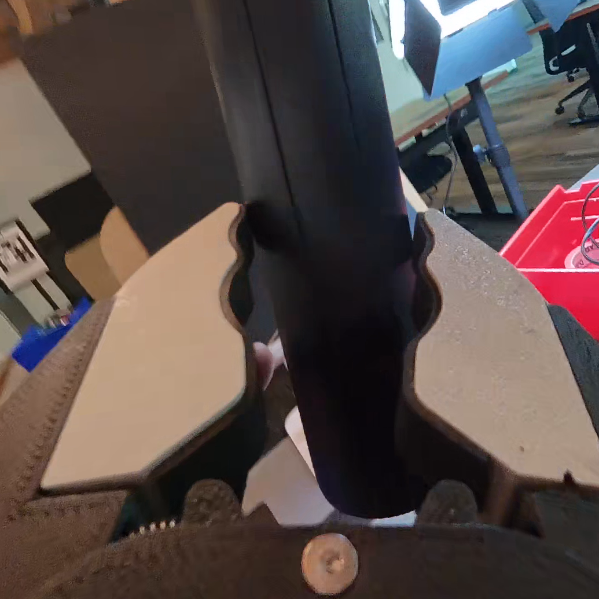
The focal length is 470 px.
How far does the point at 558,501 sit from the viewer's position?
6.1cm

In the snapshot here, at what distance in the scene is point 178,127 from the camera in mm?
524

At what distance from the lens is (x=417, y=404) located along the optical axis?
0.240ft

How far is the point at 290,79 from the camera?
105 millimetres

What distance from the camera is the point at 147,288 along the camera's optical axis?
0.321 ft

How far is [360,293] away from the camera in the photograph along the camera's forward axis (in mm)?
122

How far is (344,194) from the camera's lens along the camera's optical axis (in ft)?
0.37

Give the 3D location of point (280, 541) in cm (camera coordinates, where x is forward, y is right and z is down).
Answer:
(5.6, -0.1, 2.6)

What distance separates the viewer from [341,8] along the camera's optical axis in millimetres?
102

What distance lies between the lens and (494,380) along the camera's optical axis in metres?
0.08
